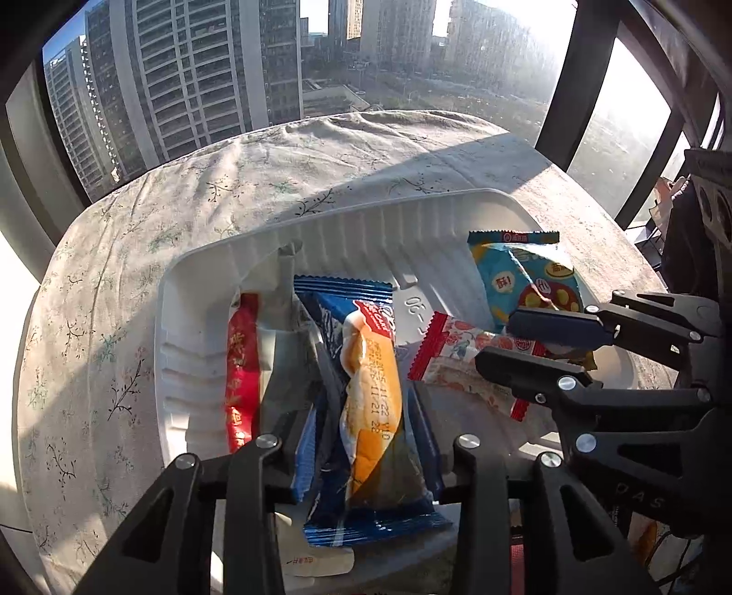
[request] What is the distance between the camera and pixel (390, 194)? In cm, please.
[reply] Maybe 22.5 centimeters.
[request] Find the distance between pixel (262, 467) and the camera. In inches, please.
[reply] I'd estimate 2.5 inches.
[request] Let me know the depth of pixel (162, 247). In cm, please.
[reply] Somewhere near 18.4 centimeters.
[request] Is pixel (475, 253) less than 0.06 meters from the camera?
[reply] no
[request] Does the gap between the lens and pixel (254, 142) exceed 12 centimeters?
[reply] yes
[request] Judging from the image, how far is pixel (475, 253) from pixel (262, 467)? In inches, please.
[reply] About 5.9 inches, straight-line.
